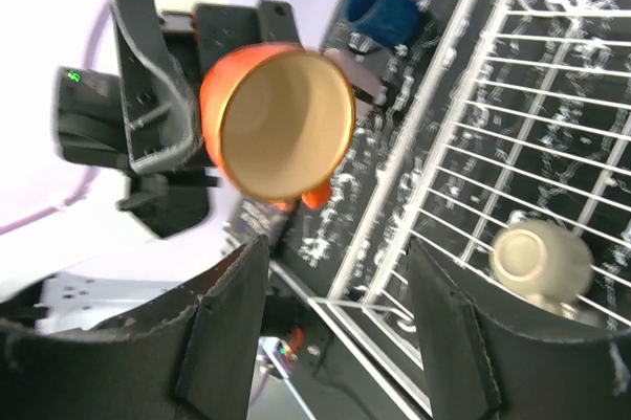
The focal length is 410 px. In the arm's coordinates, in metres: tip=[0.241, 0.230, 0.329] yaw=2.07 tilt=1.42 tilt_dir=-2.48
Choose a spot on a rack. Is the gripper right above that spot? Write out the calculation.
Rack: at (566, 93)
Where the gripper would land: (618, 329)
Error right in the image ≈ 0.021 m (measured in the arm's xy plane; from this camera angle, the point appears left of the landing spot)
Error up in the image ≈ 0.230 m
Image right, in the arm's axes = (cos(yaw), sin(yaw)) = (cos(2.07), sin(2.07)) = (-0.479, 0.878)
Image up, in the arm's axes = (-sin(yaw), cos(yaw)) = (-0.878, -0.479)
Move = error right × image right + error up × image up = 0.021 × (-0.479, 0.878) + 0.230 × (-0.878, -0.479) = (-0.212, -0.092) m
Goal = tip + move = (0.241, 0.230) + (-0.212, -0.092) = (0.029, 0.138) m
Length of the move = √((-0.212)² + (-0.092)²) = 0.231 m
Lined up (within 0.02 m)? 0.231 ≥ 0.02, so no
